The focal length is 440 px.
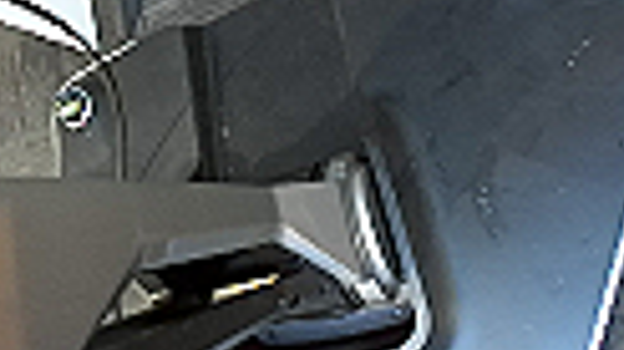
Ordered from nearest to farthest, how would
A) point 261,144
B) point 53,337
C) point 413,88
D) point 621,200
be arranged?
point 53,337
point 621,200
point 413,88
point 261,144

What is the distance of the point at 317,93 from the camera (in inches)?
19.09

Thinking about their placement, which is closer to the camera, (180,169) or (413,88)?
(413,88)

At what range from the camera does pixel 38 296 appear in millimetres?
111

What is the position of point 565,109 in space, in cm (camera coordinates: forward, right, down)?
(36.9, 20.5, -5.4)

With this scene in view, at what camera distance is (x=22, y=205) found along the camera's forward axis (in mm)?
113

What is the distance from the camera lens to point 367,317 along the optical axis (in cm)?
43.4

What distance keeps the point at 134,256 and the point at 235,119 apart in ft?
1.272

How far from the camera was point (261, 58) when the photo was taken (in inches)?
20.85

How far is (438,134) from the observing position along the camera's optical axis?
0.402m

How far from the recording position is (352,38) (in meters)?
0.450

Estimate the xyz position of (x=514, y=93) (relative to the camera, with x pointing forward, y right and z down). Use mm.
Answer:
(384, 171, -69)

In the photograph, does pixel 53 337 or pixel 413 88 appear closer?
pixel 53 337

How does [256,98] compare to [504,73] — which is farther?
[256,98]

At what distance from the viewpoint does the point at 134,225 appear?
0.148 meters

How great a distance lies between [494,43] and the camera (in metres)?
0.397

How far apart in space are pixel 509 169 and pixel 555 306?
111 millimetres

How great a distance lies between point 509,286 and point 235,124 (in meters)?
0.327

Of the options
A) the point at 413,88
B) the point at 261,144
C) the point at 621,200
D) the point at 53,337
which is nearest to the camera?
the point at 53,337

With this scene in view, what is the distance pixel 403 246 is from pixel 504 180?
3.99 inches

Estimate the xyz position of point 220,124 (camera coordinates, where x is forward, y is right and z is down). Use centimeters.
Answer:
(52.5, -11.0, -6.1)

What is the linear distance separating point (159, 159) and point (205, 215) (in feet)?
1.161
